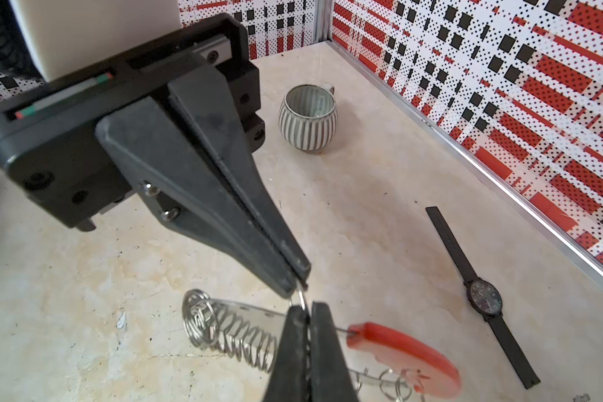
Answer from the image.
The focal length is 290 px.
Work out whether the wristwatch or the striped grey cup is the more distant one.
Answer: The striped grey cup
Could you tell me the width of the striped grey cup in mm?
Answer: Roughly 93 mm
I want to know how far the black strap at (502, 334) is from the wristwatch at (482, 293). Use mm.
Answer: Roughly 44 mm
